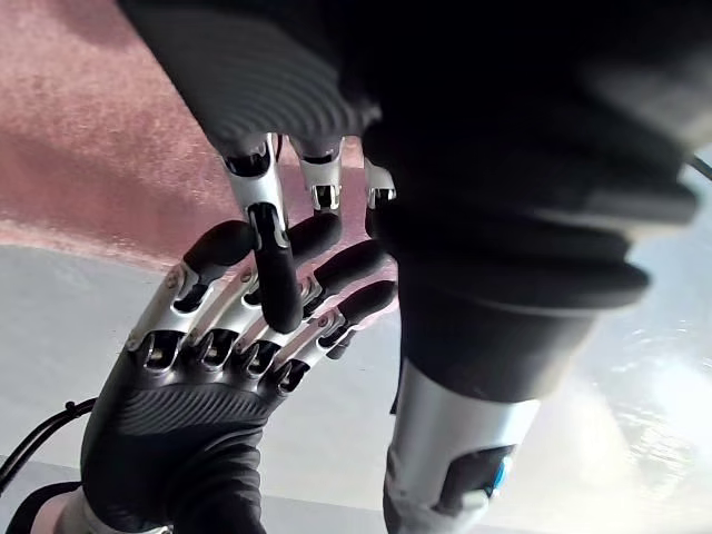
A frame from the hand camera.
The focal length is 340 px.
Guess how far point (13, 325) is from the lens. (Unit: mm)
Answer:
371
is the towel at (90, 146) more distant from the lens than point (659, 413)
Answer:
no
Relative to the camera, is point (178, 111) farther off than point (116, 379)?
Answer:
yes
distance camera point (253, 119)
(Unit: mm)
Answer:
65
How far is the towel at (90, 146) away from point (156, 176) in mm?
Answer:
37
